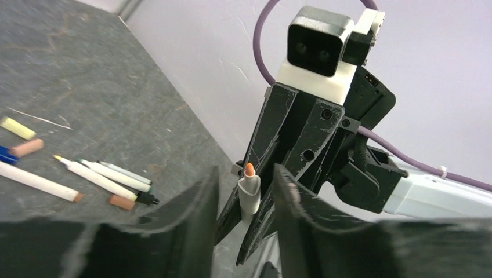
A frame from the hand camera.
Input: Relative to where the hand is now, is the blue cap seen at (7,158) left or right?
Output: left
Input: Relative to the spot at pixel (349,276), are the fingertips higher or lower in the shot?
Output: higher
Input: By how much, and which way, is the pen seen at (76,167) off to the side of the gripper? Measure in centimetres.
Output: 21.9 left
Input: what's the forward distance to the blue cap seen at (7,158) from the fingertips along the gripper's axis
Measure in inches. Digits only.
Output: 2.9
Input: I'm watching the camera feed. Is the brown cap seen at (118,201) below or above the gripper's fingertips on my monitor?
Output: below
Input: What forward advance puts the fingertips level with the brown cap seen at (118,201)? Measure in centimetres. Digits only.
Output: 7.1
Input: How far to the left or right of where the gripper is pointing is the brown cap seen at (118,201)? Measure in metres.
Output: 0.176 left
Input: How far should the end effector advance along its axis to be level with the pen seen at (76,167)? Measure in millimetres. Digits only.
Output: 95
